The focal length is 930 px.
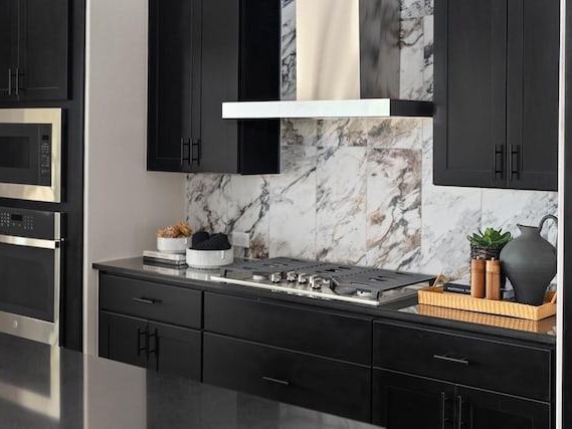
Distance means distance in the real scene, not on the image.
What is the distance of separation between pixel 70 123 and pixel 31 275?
800 mm

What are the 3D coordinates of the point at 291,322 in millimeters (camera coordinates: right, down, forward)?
(20, 422, 3648)

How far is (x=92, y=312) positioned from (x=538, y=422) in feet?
7.46

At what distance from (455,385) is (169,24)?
233cm

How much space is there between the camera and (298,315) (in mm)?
3623

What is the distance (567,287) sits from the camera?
2.90 m

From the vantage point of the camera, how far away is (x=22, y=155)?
185 inches

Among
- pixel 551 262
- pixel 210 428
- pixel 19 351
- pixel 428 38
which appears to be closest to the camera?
pixel 210 428

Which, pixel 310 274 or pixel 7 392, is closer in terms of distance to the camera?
pixel 7 392

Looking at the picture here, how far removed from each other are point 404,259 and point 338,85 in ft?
2.70

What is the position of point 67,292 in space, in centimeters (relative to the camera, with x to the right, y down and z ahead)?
(-106, 38, 450)

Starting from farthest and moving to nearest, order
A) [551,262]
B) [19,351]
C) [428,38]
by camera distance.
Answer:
[428,38]
[551,262]
[19,351]

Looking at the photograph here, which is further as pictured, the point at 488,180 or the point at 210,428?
the point at 488,180

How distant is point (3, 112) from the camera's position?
4.74 meters

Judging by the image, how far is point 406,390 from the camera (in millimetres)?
3321

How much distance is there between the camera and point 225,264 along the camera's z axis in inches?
172

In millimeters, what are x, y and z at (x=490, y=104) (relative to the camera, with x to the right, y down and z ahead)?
(746, -401, 3402)

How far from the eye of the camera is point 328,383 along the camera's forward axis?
3.54m

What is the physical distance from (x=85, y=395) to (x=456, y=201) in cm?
207

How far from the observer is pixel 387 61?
3928 millimetres

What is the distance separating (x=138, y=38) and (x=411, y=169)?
156cm

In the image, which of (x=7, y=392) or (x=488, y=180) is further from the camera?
(x=488, y=180)

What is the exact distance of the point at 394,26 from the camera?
397 centimetres
